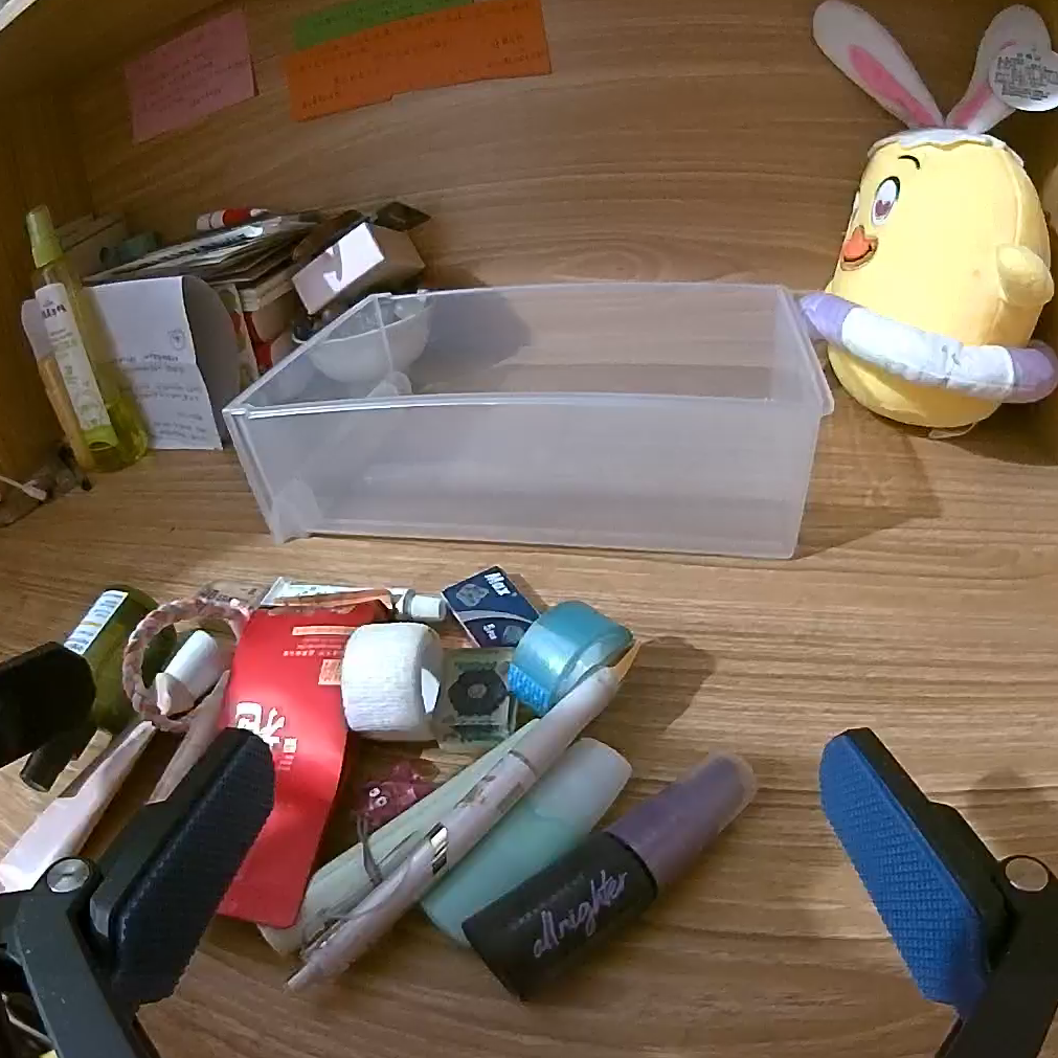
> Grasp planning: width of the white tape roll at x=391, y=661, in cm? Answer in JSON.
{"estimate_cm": 3.2}
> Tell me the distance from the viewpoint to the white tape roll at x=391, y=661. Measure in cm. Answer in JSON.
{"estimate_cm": 19.3}
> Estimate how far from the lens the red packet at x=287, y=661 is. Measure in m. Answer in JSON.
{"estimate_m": 0.213}
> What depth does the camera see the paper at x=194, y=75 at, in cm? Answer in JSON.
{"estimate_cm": 37.6}
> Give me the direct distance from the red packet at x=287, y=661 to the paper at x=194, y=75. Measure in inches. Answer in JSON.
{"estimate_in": 20.5}
